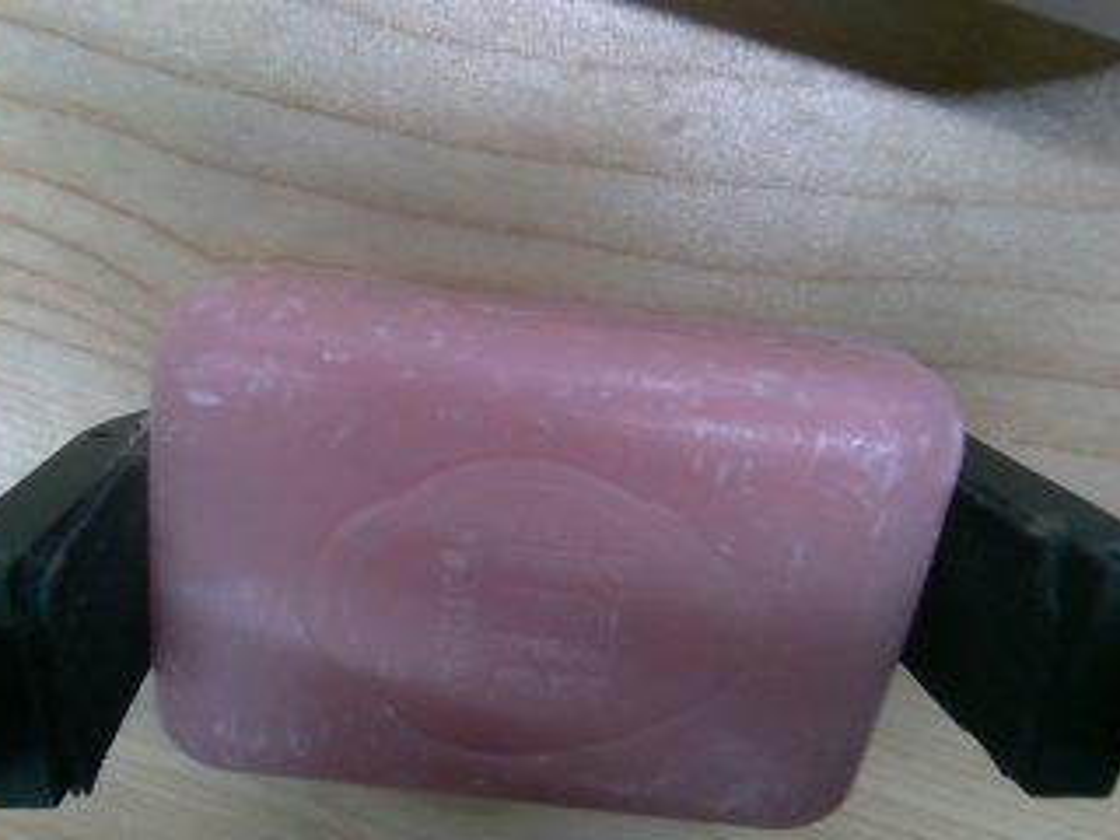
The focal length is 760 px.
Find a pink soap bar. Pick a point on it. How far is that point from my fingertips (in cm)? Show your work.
Where the fingertips would meet: at (527, 463), depth ≈ 11.2 cm
Pink soap bar: at (544, 523), depth ≈ 6.6 cm
Forward = object depth − fingertip depth = 6.6 − 11.2 = -4.6 cm
Right of the fingertips ≈ -0.2 cm
Down from the fingertips ≈ 0.2 cm
Distance = √(forward² + right² + down²) = √((-4.6)² + (-0.2)² + 0.2²) = 4.6 cm
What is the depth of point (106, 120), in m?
0.088
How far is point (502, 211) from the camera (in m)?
0.089
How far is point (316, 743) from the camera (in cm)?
7.4
